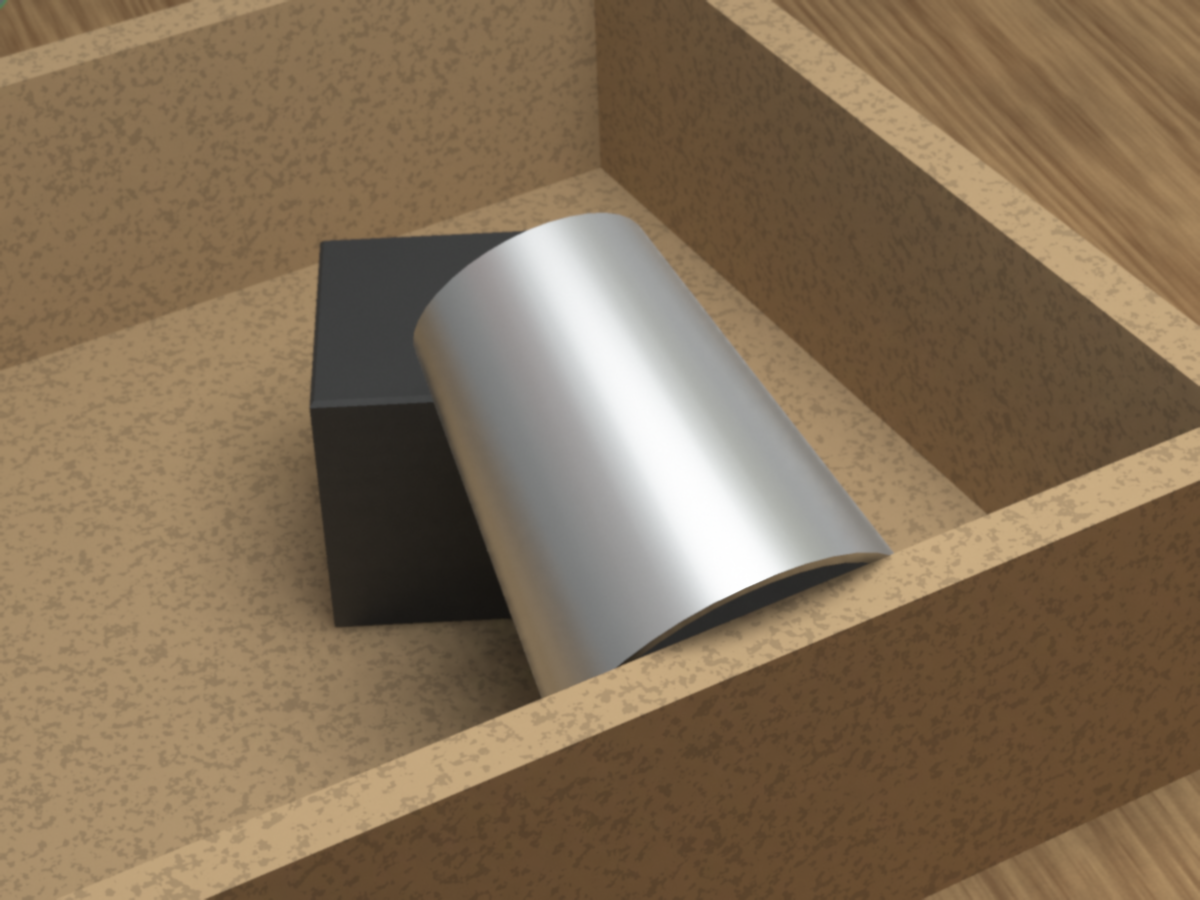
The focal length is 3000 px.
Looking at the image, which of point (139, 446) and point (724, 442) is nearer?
point (724, 442)

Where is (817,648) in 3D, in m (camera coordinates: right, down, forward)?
(0.036, 0.033, 0.503)

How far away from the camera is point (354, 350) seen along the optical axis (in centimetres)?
59.6

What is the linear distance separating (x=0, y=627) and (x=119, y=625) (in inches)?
0.98

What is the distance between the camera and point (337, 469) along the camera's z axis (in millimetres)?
593

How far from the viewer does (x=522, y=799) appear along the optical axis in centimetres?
48.5

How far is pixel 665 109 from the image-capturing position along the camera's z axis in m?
0.712

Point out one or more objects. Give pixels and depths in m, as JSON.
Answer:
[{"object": "cup", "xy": [622, 452], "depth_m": 0.513}]

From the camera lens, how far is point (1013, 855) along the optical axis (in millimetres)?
564

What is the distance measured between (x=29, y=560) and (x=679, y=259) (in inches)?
6.98

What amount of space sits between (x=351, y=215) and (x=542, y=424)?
21.5 centimetres

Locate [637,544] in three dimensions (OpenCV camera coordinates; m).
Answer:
(0.006, 0.016, 0.505)

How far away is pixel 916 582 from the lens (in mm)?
513

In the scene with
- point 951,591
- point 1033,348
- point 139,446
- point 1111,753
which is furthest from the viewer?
point 139,446

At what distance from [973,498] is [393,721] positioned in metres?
0.137

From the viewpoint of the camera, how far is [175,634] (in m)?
0.619

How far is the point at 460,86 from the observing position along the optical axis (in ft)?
2.361

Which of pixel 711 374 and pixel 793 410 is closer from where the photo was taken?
pixel 711 374
